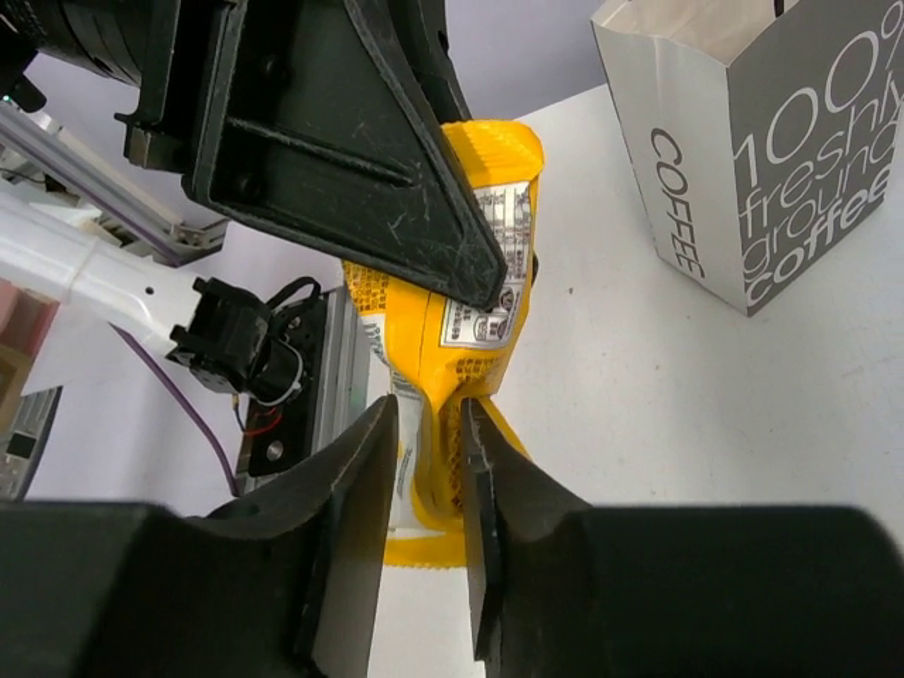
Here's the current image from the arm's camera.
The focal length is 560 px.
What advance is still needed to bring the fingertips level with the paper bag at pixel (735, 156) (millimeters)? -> Approx. 167 millimeters.
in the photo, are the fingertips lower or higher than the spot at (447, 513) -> Higher.
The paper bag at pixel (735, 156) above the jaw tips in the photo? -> Yes.
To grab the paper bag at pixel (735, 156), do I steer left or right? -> Right.
